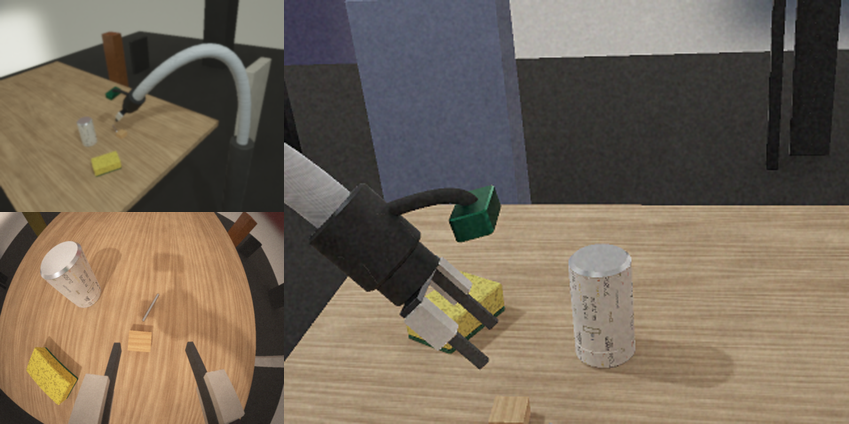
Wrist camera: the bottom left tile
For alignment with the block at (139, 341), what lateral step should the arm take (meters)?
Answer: 0.017 m left
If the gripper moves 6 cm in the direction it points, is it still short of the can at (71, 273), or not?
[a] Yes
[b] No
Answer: b
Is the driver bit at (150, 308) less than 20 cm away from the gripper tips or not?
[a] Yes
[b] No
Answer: a
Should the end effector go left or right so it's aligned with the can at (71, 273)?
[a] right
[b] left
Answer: b
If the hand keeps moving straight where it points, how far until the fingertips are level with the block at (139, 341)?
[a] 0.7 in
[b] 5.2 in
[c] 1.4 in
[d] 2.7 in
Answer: d
